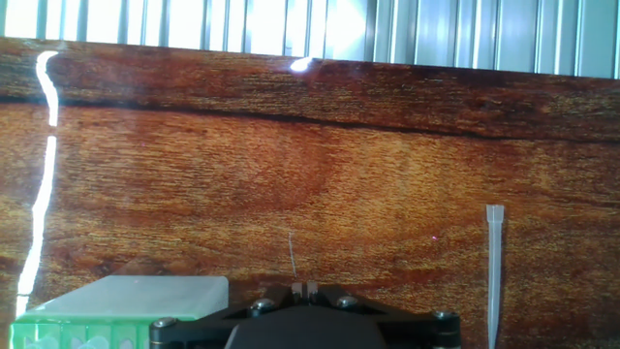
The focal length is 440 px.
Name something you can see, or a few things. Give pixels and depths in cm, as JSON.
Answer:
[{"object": "holder", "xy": [115, 310], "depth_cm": 31.7}]

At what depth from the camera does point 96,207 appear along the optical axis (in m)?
0.426

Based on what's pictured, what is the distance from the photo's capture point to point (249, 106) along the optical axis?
42.6 cm

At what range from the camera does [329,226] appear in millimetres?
426

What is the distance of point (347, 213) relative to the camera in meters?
0.426

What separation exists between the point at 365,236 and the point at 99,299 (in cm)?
23.7

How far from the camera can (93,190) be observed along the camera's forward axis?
1.397 ft

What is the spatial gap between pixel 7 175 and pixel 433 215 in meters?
0.416

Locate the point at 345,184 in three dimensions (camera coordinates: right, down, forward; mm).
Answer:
(32, 14, 426)

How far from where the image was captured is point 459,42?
428mm

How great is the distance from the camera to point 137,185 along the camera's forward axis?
0.426 meters

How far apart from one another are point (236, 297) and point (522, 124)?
32.4 centimetres

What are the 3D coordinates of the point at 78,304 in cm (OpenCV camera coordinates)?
(-17.5, 10.0, 32.8)

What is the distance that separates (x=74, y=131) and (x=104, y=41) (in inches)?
3.63

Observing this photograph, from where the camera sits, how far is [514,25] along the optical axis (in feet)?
1.404
